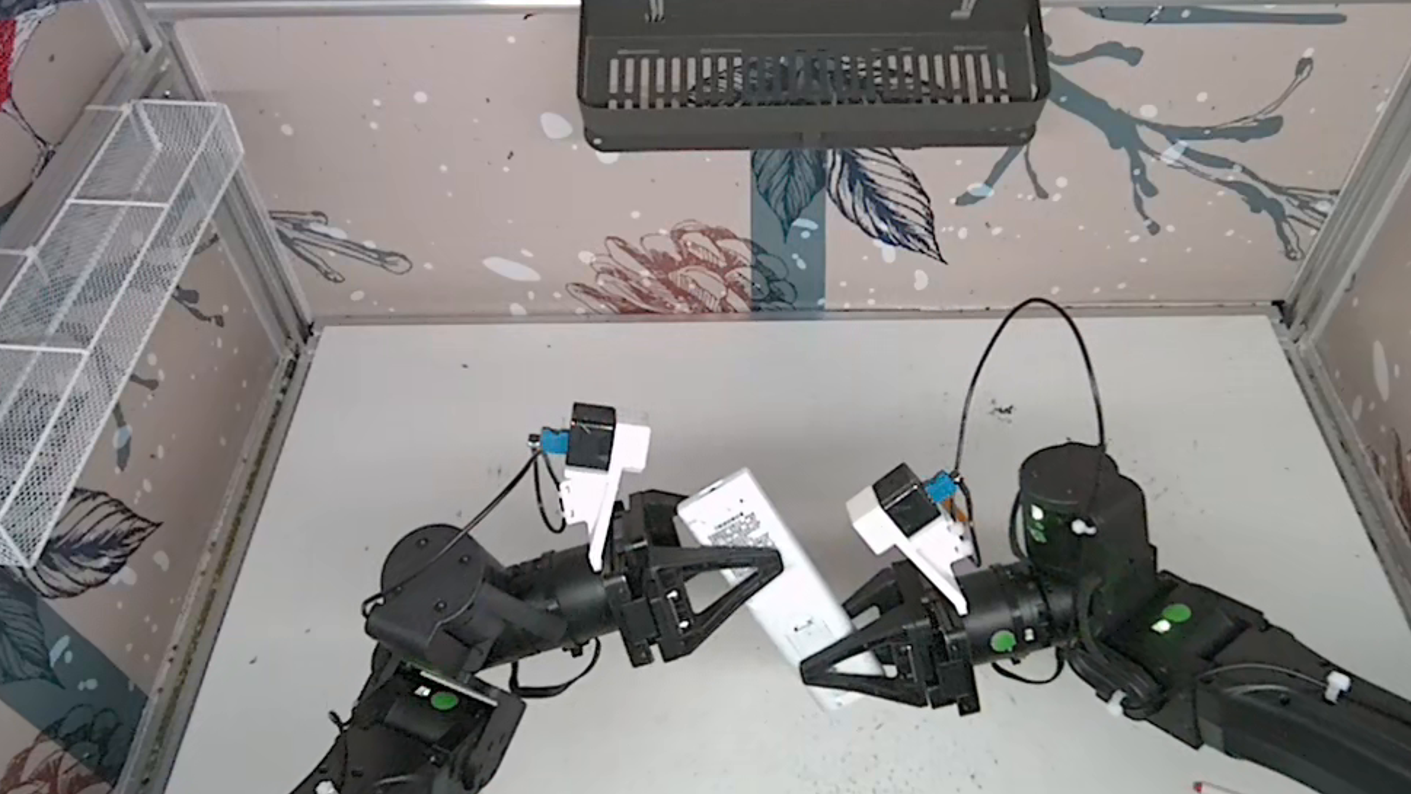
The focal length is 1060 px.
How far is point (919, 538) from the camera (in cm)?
63.3
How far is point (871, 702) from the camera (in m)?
0.94
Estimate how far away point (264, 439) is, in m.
1.22
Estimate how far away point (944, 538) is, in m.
0.64
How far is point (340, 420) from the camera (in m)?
1.17
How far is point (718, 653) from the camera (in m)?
0.62
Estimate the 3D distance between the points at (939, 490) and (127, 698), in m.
0.81
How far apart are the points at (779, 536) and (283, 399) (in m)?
0.85
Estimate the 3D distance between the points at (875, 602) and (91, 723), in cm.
71.1
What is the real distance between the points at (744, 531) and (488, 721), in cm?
18.5
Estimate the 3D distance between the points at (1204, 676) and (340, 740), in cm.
46.8
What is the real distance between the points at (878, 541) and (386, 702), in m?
0.30
